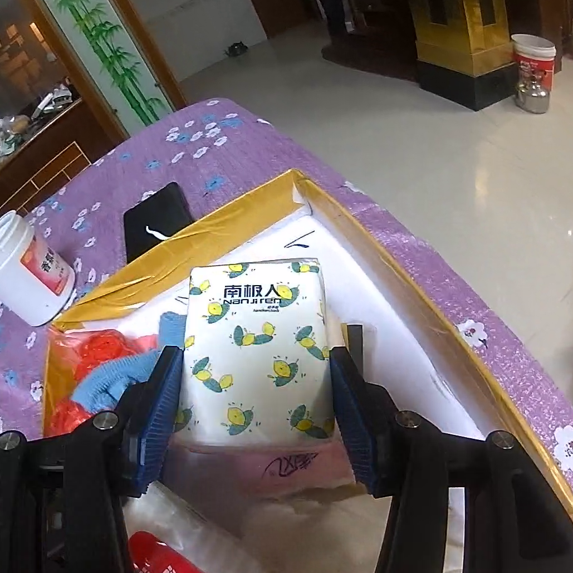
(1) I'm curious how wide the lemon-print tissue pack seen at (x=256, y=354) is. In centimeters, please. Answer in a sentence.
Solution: The physical width of the lemon-print tissue pack seen at (x=256, y=354) comes out to 4.9 cm.
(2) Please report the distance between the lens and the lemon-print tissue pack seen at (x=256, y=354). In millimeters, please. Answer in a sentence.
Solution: The lemon-print tissue pack seen at (x=256, y=354) sits 111 mm from the camera.
